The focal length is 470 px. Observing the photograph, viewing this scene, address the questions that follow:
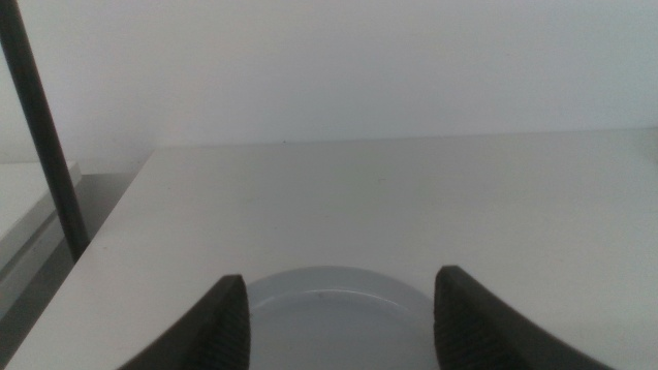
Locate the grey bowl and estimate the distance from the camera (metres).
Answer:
(330,308), 0.357 metres

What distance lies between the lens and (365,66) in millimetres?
594

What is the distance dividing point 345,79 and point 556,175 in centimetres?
27.7

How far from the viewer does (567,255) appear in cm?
40.8

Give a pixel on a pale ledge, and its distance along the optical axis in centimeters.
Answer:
(24,215), 47.7 centimeters

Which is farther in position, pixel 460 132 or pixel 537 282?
pixel 460 132

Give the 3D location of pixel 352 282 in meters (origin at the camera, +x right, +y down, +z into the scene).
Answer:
(0.019, 0.079, 0.378)

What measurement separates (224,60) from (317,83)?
0.119 meters

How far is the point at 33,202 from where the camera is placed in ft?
1.635

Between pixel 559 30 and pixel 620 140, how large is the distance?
0.570 feet

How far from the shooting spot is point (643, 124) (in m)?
0.646

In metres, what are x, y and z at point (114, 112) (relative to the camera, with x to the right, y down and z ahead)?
(-0.280, -0.095, 0.614)

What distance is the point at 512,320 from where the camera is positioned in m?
0.089

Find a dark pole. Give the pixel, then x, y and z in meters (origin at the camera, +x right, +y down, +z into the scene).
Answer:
[45, 133], at (-0.240, -0.043, 0.399)

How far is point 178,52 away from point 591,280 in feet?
1.658

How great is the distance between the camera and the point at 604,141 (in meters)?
0.625

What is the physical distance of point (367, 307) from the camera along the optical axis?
35.6cm

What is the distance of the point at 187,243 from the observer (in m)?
0.439

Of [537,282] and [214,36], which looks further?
[214,36]
